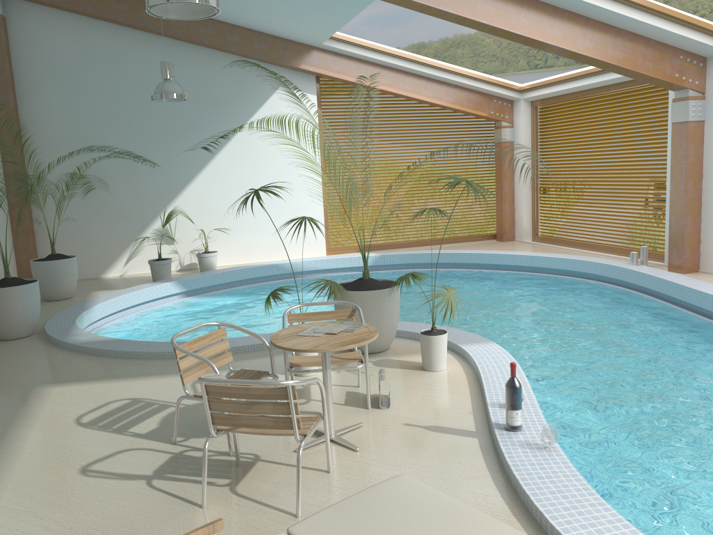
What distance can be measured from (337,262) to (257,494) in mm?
8788

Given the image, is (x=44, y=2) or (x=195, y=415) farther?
(x=44, y=2)

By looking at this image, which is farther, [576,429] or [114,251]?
[114,251]

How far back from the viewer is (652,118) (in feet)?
34.0

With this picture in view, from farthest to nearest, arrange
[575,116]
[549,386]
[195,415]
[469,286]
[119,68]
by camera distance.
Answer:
[575,116] > [119,68] > [469,286] > [549,386] > [195,415]

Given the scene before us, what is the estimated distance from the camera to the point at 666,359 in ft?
20.1

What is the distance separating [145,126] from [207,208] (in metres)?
1.88

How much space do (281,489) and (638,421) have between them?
2869 millimetres

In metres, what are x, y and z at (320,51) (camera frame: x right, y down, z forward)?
(-0.70, -4.18, 11.97)

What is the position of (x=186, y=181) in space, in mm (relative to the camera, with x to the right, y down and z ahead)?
(-3262, -1648, 11831)

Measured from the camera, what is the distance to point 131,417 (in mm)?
4676

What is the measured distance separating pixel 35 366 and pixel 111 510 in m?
3.36

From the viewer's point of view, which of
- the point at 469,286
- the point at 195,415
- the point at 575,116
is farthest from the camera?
the point at 575,116

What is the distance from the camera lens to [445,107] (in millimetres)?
13072

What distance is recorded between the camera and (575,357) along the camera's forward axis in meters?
6.36

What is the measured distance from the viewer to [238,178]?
12127 millimetres

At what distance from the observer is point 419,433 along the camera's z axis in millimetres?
4130

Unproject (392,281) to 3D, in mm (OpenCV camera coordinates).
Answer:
(362, 137, 6226)

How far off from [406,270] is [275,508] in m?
9.12

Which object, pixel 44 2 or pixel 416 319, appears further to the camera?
pixel 44 2

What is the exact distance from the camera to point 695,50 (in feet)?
27.9

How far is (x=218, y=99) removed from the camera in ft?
38.8

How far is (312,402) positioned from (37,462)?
6.25 feet
